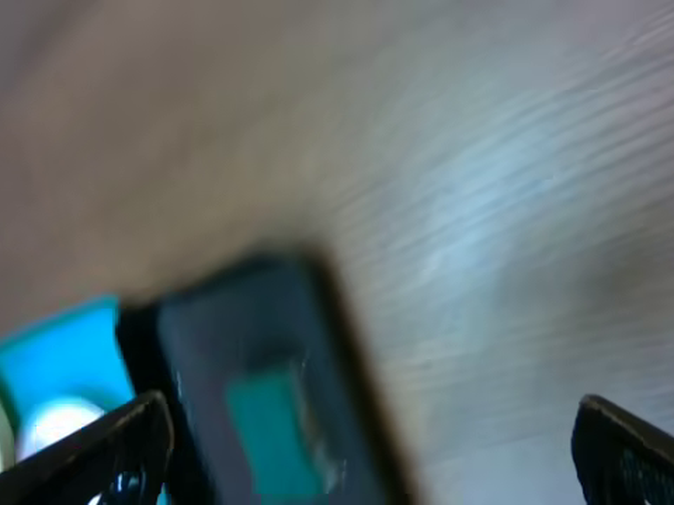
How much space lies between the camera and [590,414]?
8.4cm

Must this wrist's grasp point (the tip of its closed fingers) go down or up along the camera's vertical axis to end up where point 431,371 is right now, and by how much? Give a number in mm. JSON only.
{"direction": "down", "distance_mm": 47}

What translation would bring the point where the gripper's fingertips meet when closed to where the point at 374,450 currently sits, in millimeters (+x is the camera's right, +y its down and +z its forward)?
(21, 111, 238)

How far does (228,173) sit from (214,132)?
3.4 cm

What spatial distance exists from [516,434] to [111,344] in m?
0.357

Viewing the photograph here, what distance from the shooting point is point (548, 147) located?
260 mm

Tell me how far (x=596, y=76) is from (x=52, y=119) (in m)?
0.453

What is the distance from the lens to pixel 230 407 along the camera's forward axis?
347 millimetres

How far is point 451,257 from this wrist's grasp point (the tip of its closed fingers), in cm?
21.2

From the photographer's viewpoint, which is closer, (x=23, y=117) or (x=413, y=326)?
(x=413, y=326)

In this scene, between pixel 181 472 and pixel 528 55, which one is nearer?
pixel 528 55

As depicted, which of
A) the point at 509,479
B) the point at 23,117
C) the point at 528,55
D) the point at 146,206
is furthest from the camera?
the point at 23,117

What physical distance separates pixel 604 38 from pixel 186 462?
42.8 centimetres

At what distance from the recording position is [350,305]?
0.328 m

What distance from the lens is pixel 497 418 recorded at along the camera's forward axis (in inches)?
11.50

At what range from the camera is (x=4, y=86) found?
46.1cm

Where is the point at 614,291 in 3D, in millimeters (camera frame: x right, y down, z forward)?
(162, 23, 253)

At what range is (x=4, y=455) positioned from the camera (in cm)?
51.1

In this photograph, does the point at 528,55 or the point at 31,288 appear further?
the point at 31,288

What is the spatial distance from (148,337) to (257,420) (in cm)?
12.4

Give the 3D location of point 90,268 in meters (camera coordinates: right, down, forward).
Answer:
(-0.229, 0.015, 0.441)

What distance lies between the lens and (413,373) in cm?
31.3

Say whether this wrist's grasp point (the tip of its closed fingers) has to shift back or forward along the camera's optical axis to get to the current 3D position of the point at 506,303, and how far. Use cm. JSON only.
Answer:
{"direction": "forward", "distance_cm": 18.7}

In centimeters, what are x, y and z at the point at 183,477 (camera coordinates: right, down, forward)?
(-12.6, 18.6, 38.4)

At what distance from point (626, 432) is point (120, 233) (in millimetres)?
424

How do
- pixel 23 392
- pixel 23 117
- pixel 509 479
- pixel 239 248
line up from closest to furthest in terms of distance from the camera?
pixel 509 479 → pixel 239 248 → pixel 23 117 → pixel 23 392

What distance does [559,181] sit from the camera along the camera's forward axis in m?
0.260
